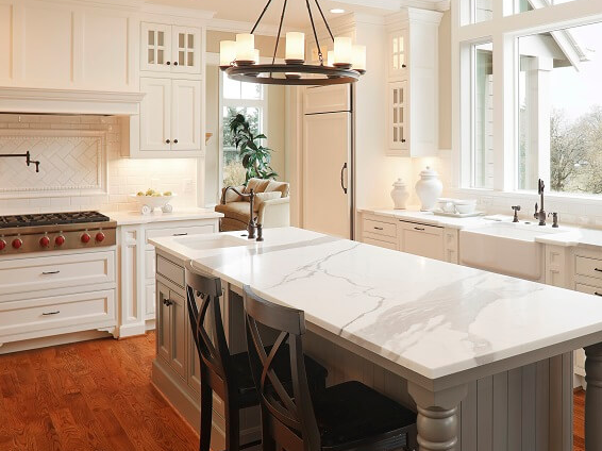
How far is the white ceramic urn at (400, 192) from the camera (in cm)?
616.8
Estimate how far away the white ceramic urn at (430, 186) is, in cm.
594.9
